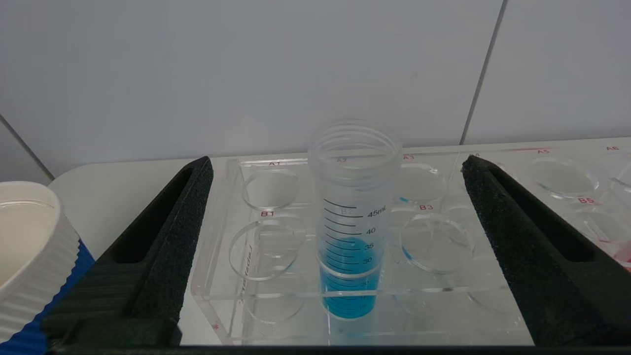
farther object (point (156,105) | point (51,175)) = point (51,175)
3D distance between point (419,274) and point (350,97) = 0.146m
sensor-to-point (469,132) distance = 0.284m
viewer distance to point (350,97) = 0.261m
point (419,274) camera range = 0.192m
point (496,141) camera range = 0.293m
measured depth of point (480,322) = 0.176m
